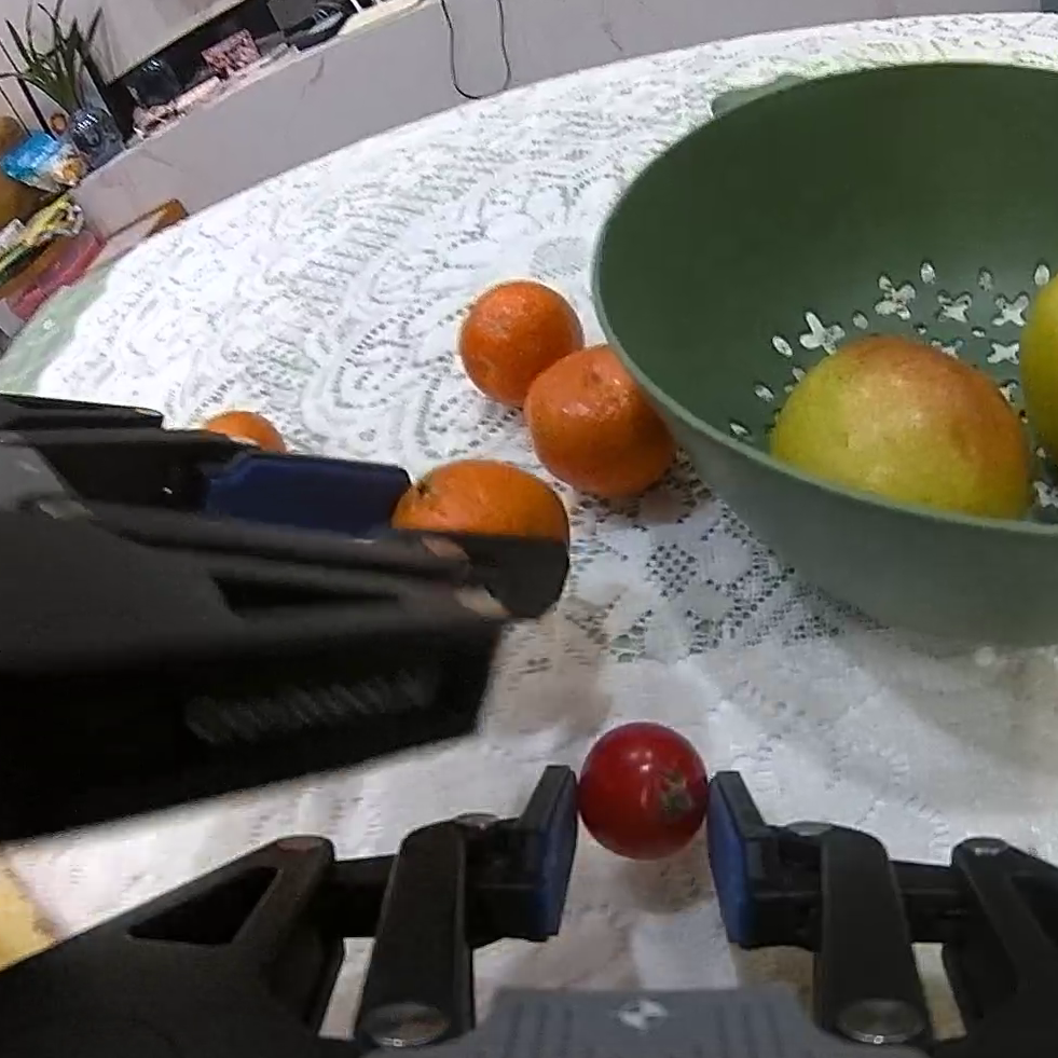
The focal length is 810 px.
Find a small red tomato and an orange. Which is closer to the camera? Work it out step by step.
Small red tomato: pixel (642, 785), depth ≈ 14.0 cm
Orange: pixel (600, 435), depth ≈ 22.1 cm
Compare the depths: 14.0 < 22.1
Closer to the camera: small red tomato
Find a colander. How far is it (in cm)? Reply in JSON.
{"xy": [881, 201], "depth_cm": 23.9}
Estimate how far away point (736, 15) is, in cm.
131.6
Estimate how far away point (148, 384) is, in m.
0.40
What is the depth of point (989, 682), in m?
0.18
